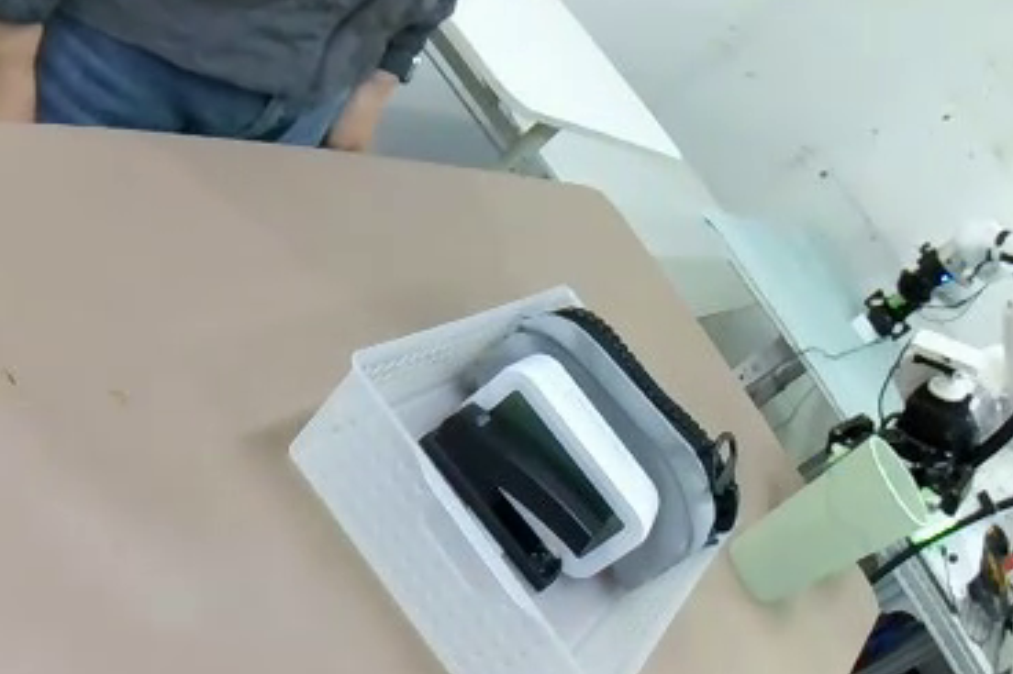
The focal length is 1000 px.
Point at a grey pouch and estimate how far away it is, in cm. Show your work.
Pixel: (689, 466)
Endpoints: (531, 317), (701, 547)
Size in the image = sqrt((701 - 531)^2 + (547 - 317)^2) = 286 px
Physical size ≈ 18.5 cm
Distance from the camera = focal length * physical size / size in the image = 1000 * 18.5 / 286 = 64.7 cm
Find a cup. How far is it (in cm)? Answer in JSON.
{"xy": [860, 507], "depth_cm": 74.4}
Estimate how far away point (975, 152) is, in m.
3.057
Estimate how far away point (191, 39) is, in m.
0.642
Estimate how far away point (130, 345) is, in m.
0.482
